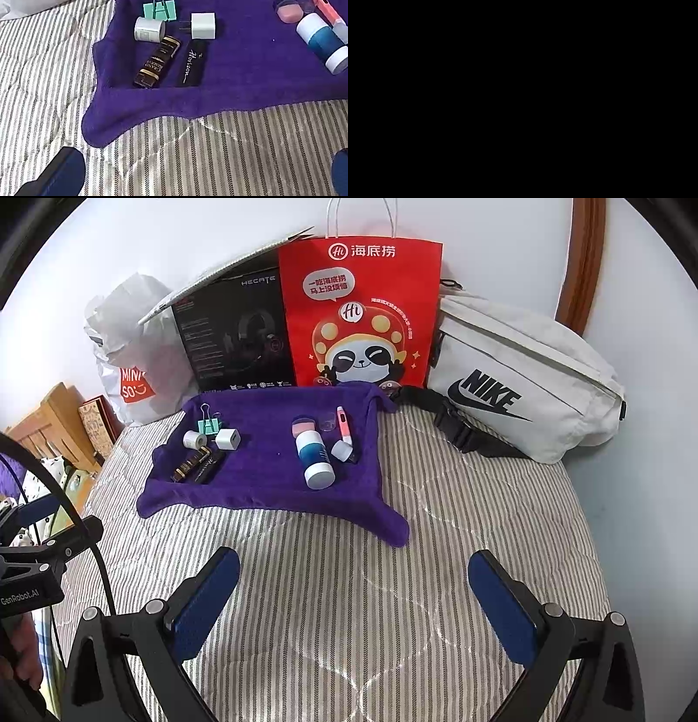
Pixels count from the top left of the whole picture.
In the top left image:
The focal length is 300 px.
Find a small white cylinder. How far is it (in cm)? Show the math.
Location: (148, 29)
Edge pixels: (134, 28), (164, 32)
Apparent span = sqrt((164 - 134)^2 + (32 - 28)^2) = 30 px
Actual span: about 3.7 cm
Distance = focal length * actual span / apparent span = 300 * 3.7 / 30 = 37.0 cm
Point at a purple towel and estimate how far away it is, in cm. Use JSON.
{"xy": [252, 87], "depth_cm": 29.2}
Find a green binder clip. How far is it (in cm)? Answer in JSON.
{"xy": [160, 8], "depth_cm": 38.0}
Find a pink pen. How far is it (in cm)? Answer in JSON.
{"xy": [325, 8], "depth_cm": 39.6}
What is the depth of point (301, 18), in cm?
39.1
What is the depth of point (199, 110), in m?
0.303
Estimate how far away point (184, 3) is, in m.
0.408
